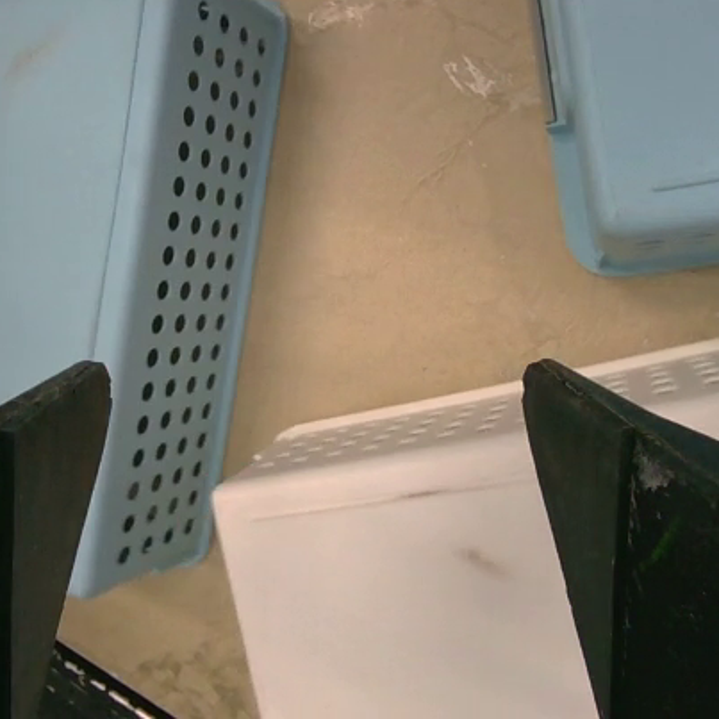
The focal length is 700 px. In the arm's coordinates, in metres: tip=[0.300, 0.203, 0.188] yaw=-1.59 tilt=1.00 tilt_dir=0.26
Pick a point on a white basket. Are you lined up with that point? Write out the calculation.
White basket: pixel (386, 532)
Going straight down, the gripper lands at: (478, 354)
Gap right in the image ≈ -0.016 m
Gap up in the image ≈ -0.058 m
Image right, in the arm's axes = (cos(yaw), sin(yaw)) = (cos(-1.59), sin(-1.59)) = (-0.019, -1.000)
Image up, in the arm's axes = (-sin(yaw), cos(yaw)) = (1.000, -0.019)
Move = gap right × image right + gap up × image up = -0.016 × (-0.019, -1.000) + (-0.058) × (1.000, -0.019) = (-0.058, 0.017) m
Target = tip + move = (0.300, 0.203) + (-0.058, 0.017) = (0.242, 0.220) m
Distance to move = √((-0.058)² + 0.017²) = 0.060 m
Lined up (within 0.02 m)? 0.060 ≥ 0.02, so no
